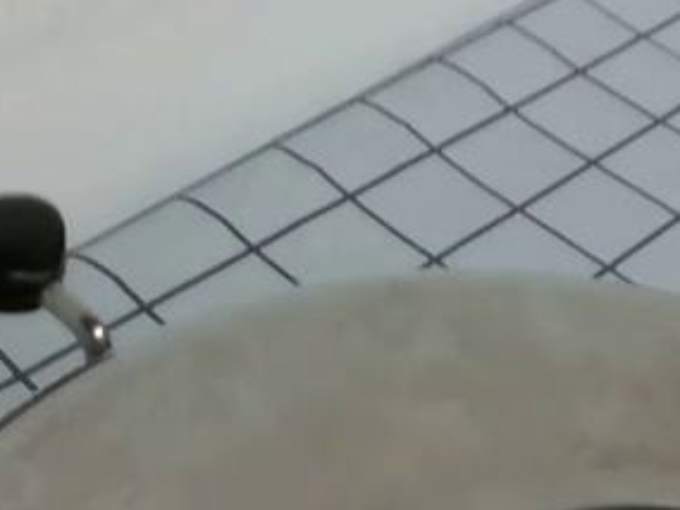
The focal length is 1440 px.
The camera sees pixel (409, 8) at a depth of 60.4 centimeters.
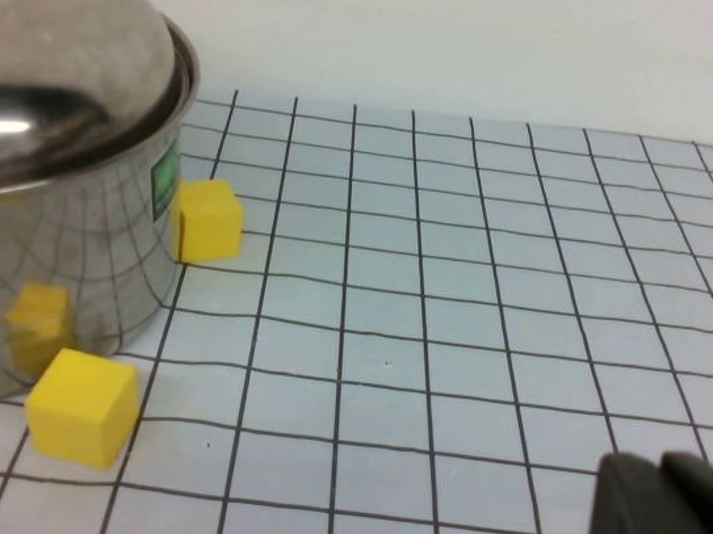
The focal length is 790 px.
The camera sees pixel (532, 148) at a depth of 70.5 centimeters.
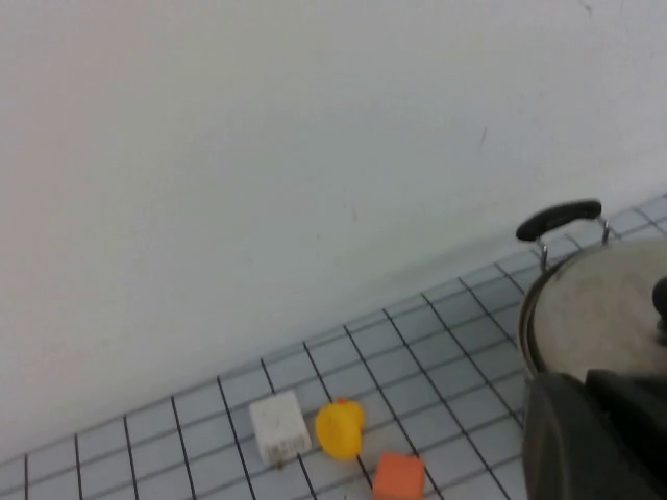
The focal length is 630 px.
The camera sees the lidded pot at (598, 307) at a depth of 46.9 centimeters.
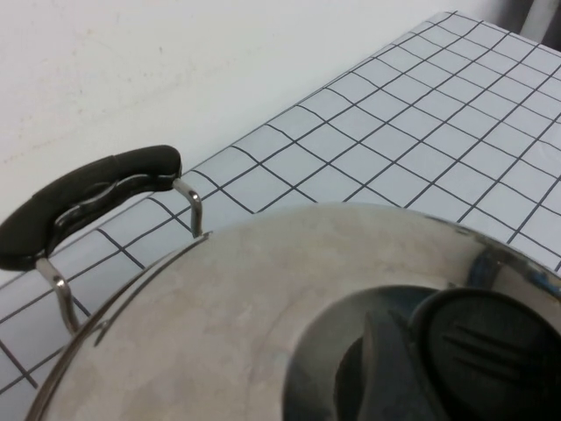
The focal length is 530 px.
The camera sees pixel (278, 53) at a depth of 51.2 centimeters.
